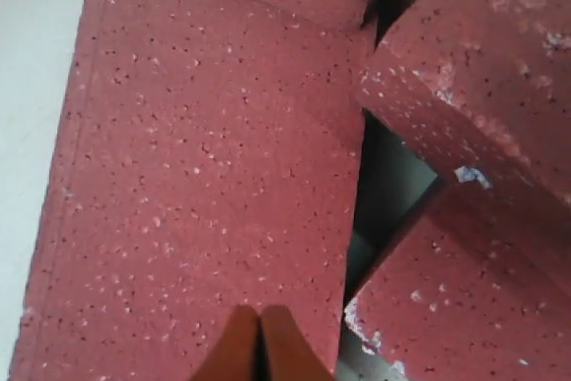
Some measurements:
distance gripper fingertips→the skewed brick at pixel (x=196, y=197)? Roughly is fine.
0.08m
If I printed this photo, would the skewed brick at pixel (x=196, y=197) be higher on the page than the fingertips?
yes
